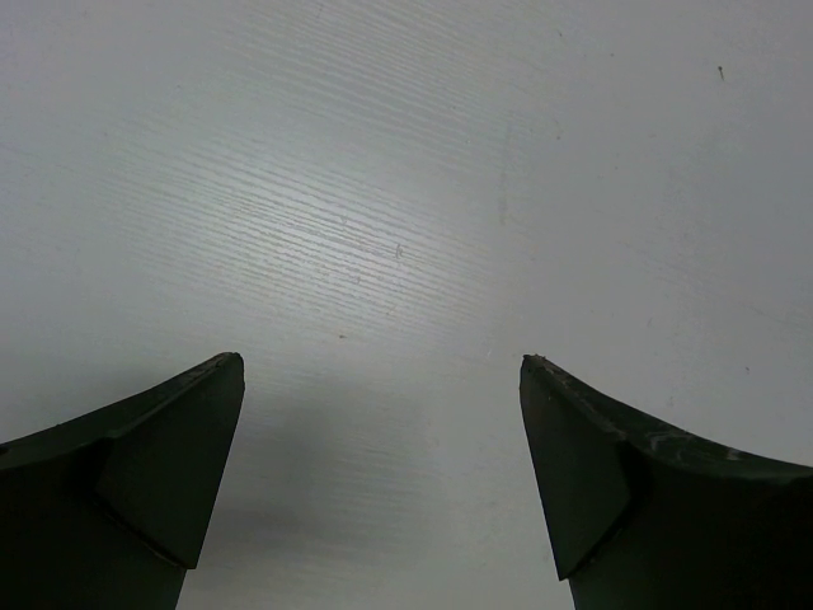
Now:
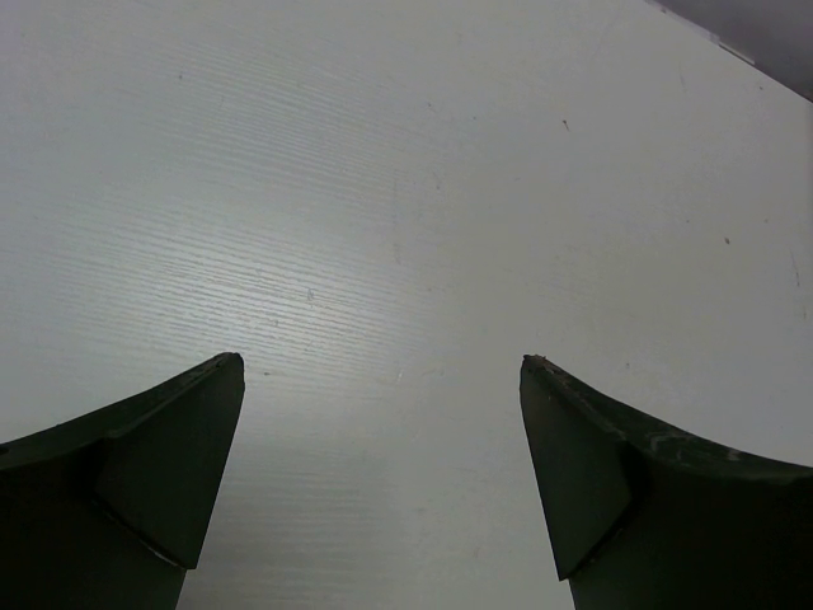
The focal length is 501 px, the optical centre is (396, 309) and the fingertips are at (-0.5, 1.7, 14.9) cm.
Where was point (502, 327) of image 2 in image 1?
[609, 309]
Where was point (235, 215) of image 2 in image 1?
[324, 151]
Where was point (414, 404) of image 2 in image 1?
[499, 387]
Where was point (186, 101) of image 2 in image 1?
[279, 7]
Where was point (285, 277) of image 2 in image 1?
[372, 229]
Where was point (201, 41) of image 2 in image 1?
out of view
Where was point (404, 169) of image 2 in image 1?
[521, 112]
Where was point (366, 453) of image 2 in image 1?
[439, 435]
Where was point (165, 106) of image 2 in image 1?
[255, 12]
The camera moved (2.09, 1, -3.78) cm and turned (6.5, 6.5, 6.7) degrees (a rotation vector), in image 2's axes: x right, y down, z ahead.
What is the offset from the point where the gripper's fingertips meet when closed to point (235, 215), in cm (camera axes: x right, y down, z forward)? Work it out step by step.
Match in image 1: (324, 151)
Lens distortion: small
With the camera's turn undone = (324, 151) rotated by (-6.5, -6.5, -6.7) degrees = (253, 221)
Shift in x = 253 - 235 = 18 px
Pixels from centre = 253 - 396 = -143 px
Depth = (focal length * move right - pixels from centre * move ahead) / shift = (501 * 2.09 - (-143) * (-3.78)) / 18 = (1047.09 - 540.54) / 18 = 506.55 / 18 = 28.1 cm
Right of the camera = (x - centre x) * depth / focal length = (235 - 396) * 28.1 / 501 = -9.0 cm
Down from the camera = (y - centre y) * depth / focal length = (215 - 309) * 28.1 / 501 = -5.3 cm
From the fingertips = (right, down, depth) - fingertips = (-9.0, -5.3, 28.1) - (-0.5, 1.7, 14.9) = (-8.5, -7.0, 13.2) cm
Would the fingertips close on that exact spot? no
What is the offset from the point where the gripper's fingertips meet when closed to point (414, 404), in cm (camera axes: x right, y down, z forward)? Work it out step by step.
Match in image 1: (499, 387)
Lens distortion: small
With the camera's turn undone = (499, 387) rotated by (-6.5, -6.5, -6.7) degrees = (454, 435)
Shift in x = 454 - 414 = 40 px
Pixels from centre = 454 - 396 = 58 px
Depth = (focal length * move right - pixels from centre * move ahead) / shift = (501 * 2.09 - 58 * (-3.78)) / 40 = (1047.09 - (-219.24)) / 40 = 1266.33 / 40 = 31.7 cm
Right of the camera = (x - centre x) * depth / focal length = (414 - 396) * 31.7 / 501 = 1.1 cm
Down from the camera = (y - centre y) * depth / focal length = (404 - 309) * 31.7 / 501 = 6.0 cm
From the fingertips = (right, down, depth) - fingertips = (1.1, 6.0, 31.7) - (-0.5, 1.7, 14.9) = (1.6, 4.3, 16.8) cm
Would the fingertips close on that exact spot? no
